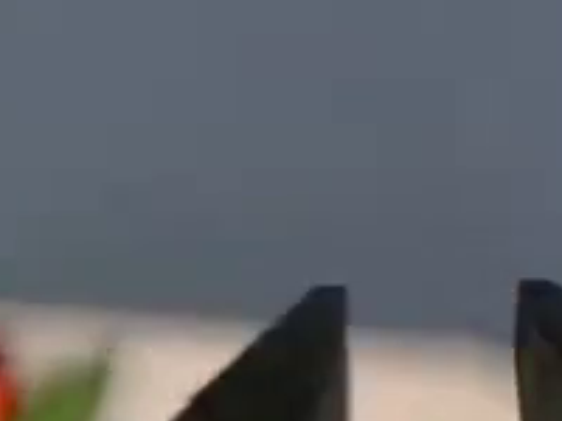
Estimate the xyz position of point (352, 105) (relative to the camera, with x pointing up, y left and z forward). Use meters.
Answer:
(0.028, -0.019, 0.239)

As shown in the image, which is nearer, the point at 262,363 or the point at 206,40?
the point at 262,363

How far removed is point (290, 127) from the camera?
0.242 meters

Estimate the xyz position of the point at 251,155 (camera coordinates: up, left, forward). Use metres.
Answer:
(0.015, 0.007, 0.244)

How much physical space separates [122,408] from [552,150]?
13.2 centimetres

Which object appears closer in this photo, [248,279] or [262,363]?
[262,363]

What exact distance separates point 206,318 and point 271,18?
8.2 centimetres

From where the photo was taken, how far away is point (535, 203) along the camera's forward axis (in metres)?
0.231

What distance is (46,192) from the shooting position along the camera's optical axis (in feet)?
0.835

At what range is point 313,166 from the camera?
0.241 m

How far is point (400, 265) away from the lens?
0.777 ft

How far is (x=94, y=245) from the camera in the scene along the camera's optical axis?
252mm

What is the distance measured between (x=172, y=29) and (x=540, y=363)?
0.590 feet

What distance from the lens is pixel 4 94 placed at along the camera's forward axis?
0.843 ft

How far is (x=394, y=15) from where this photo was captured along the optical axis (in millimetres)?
237

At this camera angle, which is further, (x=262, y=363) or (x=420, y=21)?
(x=420, y=21)

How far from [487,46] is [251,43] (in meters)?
0.062

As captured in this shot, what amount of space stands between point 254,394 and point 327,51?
174 mm

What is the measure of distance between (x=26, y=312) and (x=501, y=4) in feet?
0.501

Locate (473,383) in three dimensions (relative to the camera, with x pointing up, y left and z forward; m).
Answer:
(-0.044, -0.049, 0.231)

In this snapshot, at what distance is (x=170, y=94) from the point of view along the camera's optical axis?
0.814 feet
